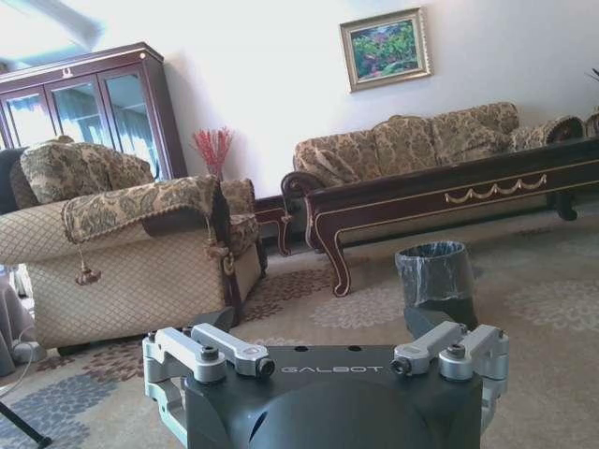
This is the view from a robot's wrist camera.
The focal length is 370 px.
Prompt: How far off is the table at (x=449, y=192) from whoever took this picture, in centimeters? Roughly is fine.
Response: roughly 166cm

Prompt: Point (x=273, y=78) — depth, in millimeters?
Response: roughly 3638mm

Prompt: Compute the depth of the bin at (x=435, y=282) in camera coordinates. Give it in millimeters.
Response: roughly 1117mm

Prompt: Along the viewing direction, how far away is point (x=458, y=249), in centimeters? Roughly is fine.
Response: roughly 122cm

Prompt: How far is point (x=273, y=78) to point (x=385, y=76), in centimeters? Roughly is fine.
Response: roughly 109cm

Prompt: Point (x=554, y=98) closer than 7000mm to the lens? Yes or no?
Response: yes

